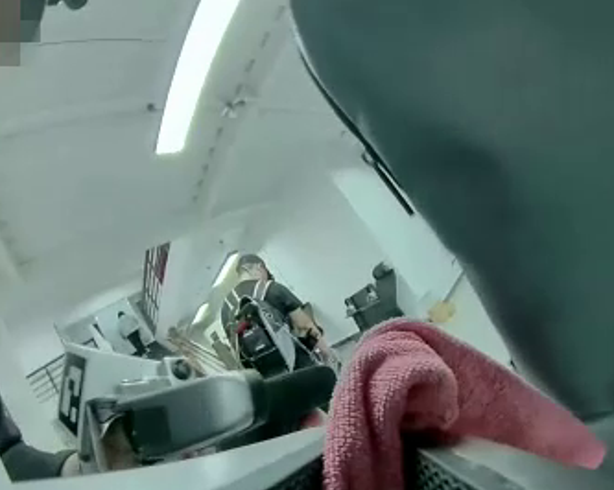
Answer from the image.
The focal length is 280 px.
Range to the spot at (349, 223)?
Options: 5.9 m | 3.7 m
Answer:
3.7 m
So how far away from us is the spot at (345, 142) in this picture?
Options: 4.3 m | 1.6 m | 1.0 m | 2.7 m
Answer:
4.3 m
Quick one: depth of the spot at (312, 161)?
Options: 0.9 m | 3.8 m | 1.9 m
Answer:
3.8 m
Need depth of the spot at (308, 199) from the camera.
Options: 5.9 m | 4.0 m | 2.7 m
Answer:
4.0 m
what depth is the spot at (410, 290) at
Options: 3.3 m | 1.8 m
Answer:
3.3 m
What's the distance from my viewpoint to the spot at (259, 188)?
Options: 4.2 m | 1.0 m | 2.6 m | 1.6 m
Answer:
4.2 m
